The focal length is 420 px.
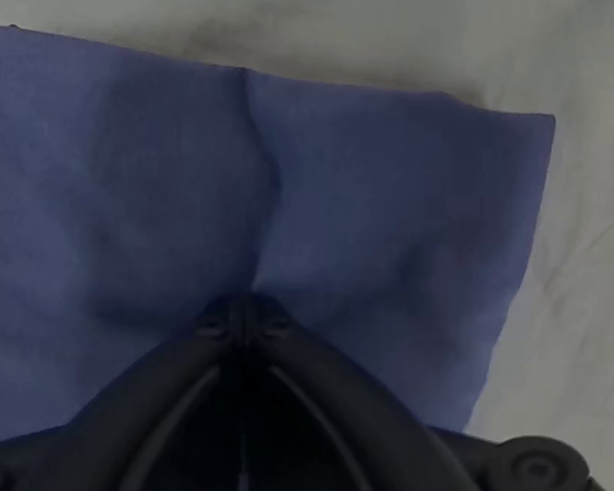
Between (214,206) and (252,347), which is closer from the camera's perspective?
(252,347)

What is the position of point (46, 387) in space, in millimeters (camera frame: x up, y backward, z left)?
(-50, -114, 78)

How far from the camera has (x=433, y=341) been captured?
0.374 ft

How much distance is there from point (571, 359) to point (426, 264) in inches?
2.37

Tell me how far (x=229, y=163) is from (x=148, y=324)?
0.053 meters

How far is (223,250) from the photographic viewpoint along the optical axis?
0.396 ft

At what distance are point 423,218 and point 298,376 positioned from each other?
0.058 m

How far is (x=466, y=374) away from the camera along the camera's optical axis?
0.115m

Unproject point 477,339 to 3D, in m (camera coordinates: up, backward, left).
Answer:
(-0.028, -0.115, -0.048)

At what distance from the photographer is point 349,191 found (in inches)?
4.60

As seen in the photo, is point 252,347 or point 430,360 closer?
point 252,347

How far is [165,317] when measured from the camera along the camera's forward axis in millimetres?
118

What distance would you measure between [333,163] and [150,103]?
58 mm

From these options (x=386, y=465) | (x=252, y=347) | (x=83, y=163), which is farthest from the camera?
(x=83, y=163)

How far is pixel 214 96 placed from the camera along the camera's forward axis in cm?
11.8

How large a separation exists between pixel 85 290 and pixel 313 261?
68mm

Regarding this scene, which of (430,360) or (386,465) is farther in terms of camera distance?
(430,360)

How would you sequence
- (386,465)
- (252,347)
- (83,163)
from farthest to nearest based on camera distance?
1. (83,163)
2. (252,347)
3. (386,465)

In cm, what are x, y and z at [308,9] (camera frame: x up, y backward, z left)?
(8.3, -13.4, -0.2)

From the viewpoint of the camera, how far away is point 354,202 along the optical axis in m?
0.117

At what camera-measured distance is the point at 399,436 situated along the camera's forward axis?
2.58 inches

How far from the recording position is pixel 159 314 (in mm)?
118

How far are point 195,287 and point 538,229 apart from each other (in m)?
0.104
